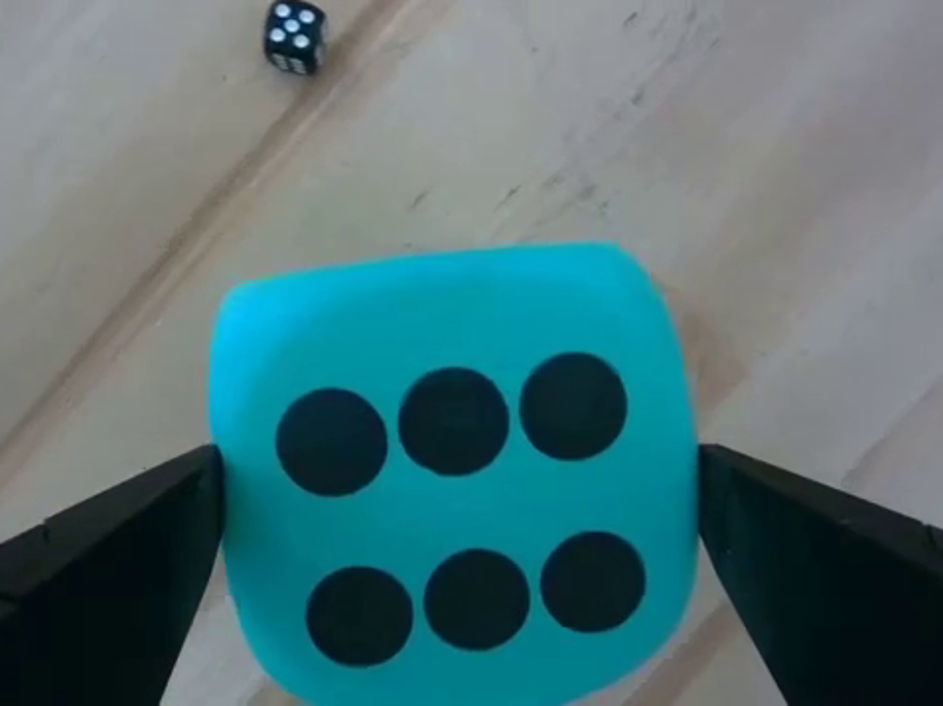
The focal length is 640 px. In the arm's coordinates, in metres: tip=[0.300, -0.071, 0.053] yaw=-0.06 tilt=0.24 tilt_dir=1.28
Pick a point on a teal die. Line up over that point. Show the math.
Teal die: pixel (452, 411)
Spot straight below the gripper: (463, 467)
Error right in the image ≈ -0.003 m
Error up in the image ≈ 0.012 m
Image right, in the arm's axes = (cos(yaw), sin(yaw)) = (cos(-0.06), sin(-0.06)) = (0.998, -0.060)
Image up, in the arm's axes = (-sin(yaw), cos(yaw)) = (0.060, 0.998)
Move = error right × image right + error up × image up = -0.003 × (0.998, -0.060) + 0.012 × (0.060, 0.998) = (-0.002, 0.012) m
Target = tip + move = (0.300, -0.071) + (-0.002, 0.012) = (0.298, -0.059) m
Length of the move = √((-0.002)² + 0.012²) = 0.012 m
Lined up already (within 0.02 m)? 0.012 < 0.02, so yes
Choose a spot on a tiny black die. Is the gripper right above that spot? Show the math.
Tiny black die: pixel (294, 34)
Spot straight below the gripper: (463, 467)
Error right in the image ≈ -0.033 m
Error up in the image ≈ 0.091 m
Image right, in the arm's axes = (cos(yaw), sin(yaw)) = (cos(-0.06), sin(-0.06)) = (0.998, -0.060)
Image up, in the arm's axes = (-sin(yaw), cos(yaw)) = (0.060, 0.998)
Move = error right × image right + error up × image up = -0.033 × (0.998, -0.060) + 0.091 × (0.060, 0.998) = (-0.027, 0.093) m
Target = tip + move = (0.300, -0.071) + (-0.027, 0.093) = (0.273, 0.022) m
Length of the move = √((-0.027)² + 0.093²) = 0.097 m
Lined up (within 0.02 m)? 0.097 ≥ 0.02, so no
